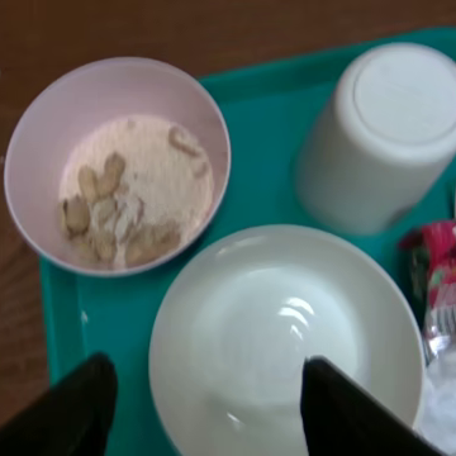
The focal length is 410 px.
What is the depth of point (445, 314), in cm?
19.0
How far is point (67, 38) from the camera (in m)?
0.298
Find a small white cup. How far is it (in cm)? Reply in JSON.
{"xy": [390, 133], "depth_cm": 16.4}
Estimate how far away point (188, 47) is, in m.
0.287
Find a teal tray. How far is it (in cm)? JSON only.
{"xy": [272, 94], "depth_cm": 26.9}
